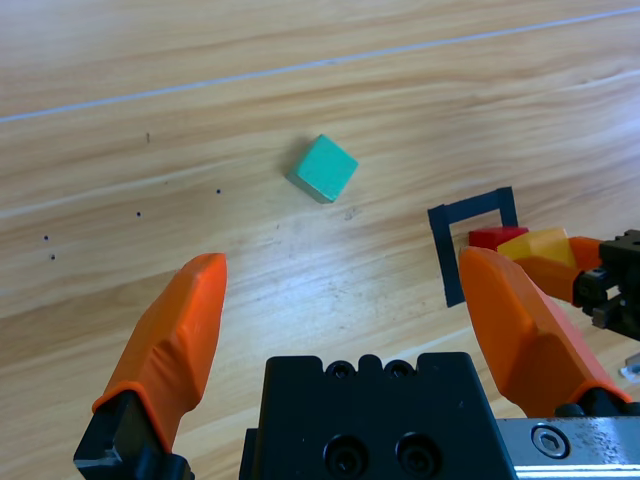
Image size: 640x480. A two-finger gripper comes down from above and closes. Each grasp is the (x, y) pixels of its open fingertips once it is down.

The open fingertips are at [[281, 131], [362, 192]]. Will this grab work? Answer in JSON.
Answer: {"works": true}

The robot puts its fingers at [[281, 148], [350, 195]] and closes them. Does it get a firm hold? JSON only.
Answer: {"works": true}

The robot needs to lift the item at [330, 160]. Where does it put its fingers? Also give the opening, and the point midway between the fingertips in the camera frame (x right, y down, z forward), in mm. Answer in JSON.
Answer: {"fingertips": [[287, 149], [345, 193]], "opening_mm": 64, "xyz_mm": [-2, -62, 344]}

